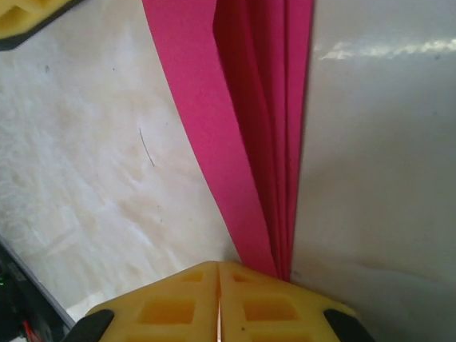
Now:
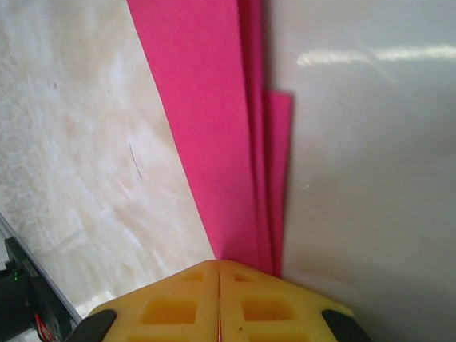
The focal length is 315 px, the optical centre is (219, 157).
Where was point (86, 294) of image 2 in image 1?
[82, 298]
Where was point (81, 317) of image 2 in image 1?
[76, 321]
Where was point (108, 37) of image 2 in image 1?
[114, 7]
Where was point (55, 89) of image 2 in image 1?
[47, 72]
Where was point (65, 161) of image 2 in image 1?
[59, 154]
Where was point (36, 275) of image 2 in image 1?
[23, 279]
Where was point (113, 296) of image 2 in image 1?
[112, 297]
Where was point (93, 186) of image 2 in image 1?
[92, 179]
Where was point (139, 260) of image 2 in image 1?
[148, 259]
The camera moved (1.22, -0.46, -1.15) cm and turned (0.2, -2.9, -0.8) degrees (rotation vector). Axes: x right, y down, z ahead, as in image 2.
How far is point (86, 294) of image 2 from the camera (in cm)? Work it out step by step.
Same point in image 1: (82, 298)
Lens distortion: small
With the camera's turn undone = (82, 298) rotated by (-0.2, 2.9, 0.8) degrees = (98, 295)
Disparity in x = 98 - 86 = 12 px
Pixels from centre = 98 - 219 = -121 px
Depth = (focal length * move right - pixels from centre * move ahead) / disparity = (315 * 1.22 - (-121) * (-1.15)) / 12 = (384.3 - 139.15) / 12 = 245.15 / 12 = 20.4 cm
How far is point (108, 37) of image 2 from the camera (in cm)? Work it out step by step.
Same point in image 1: (114, 7)
Lens distortion: small
With the camera's turn undone = (114, 7) rotated by (-0.2, 2.9, 0.8) degrees = (134, 9)
Disparity in y = 9 - 37 = -28 px
Pixels from centre = 9 - 157 = -148 px
Depth = (focal length * move down - pixels from centre * move ahead) / disparity = (315 * (-0.46) - (-148) * (-1.15)) / (-28) = (-144.9 - 170.2) / (-28) = -315.1 / (-28) = 11.3 cm
